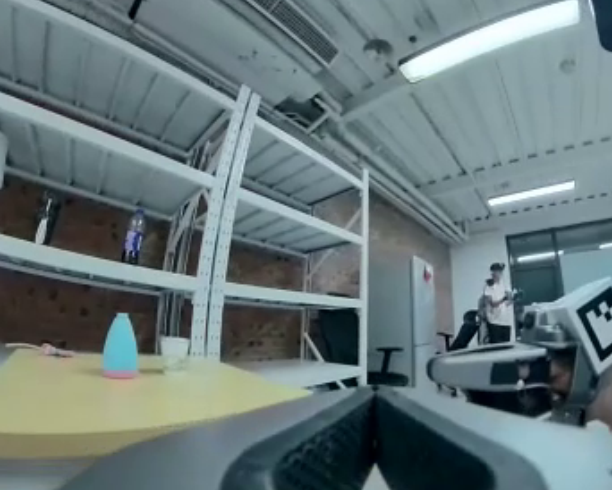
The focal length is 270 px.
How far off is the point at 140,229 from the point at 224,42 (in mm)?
1345

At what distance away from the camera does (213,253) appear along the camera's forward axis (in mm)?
1099

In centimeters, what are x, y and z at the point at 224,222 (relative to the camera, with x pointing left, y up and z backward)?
(33.7, 9.2, -114.0)

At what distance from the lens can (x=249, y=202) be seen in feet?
4.074

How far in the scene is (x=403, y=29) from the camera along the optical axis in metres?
1.549

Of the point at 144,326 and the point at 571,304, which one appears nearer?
the point at 571,304

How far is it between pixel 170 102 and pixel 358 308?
59.74 inches

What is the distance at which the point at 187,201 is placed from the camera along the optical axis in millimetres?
1342

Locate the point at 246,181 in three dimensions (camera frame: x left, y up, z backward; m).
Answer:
(0.426, 0.442, -1.924)

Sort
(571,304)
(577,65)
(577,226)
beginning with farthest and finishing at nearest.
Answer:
(577,226) > (577,65) > (571,304)

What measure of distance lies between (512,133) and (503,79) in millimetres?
774

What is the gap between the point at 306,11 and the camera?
156.4 centimetres

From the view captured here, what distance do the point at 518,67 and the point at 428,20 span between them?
0.861 metres

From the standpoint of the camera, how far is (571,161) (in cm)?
205.0

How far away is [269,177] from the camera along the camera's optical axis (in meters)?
1.893

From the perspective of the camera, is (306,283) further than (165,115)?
Yes

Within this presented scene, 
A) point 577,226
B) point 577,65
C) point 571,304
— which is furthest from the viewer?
point 577,226

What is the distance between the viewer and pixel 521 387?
0.522 feet

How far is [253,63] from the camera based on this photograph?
1.710 meters

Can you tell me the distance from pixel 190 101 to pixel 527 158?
341.5 centimetres

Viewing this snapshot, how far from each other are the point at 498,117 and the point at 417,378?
2.613 metres

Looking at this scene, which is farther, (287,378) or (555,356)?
(287,378)

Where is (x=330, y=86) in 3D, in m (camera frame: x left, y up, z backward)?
(-0.157, 1.375, -2.182)
